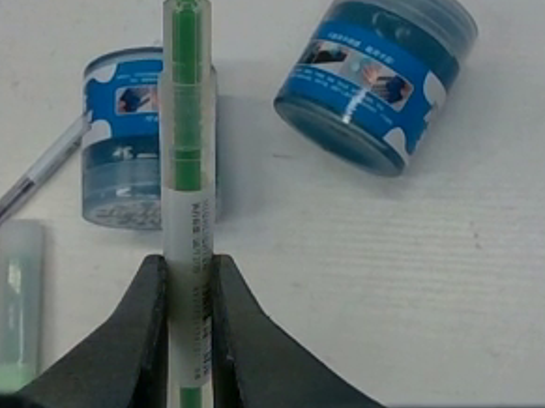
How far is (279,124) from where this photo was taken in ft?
1.21

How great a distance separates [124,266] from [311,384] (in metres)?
0.29

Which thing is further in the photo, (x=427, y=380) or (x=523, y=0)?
(x=523, y=0)

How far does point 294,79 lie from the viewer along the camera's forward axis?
1.023 ft

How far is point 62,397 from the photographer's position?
0.08 m

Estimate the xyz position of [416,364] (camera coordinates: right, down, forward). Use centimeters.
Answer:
(6.2, 7.0, 33.2)

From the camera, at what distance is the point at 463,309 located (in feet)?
1.09

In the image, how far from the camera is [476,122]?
0.35 meters

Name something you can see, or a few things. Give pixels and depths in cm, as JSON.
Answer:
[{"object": "green pen", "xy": [184, 66], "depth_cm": 12.1}]

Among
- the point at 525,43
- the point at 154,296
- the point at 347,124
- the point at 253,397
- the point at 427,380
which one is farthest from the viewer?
the point at 525,43

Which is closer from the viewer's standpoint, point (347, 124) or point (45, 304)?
point (347, 124)

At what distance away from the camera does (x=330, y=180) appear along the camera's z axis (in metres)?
0.36

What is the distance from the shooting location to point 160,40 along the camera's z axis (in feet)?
1.26

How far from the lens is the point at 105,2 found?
0.40 metres

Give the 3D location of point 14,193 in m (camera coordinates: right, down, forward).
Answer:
(-0.137, -0.005, 0.379)

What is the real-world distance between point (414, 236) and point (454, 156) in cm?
4.2

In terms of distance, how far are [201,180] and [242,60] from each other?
0.845 feet

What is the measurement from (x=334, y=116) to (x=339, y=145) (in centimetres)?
3.3
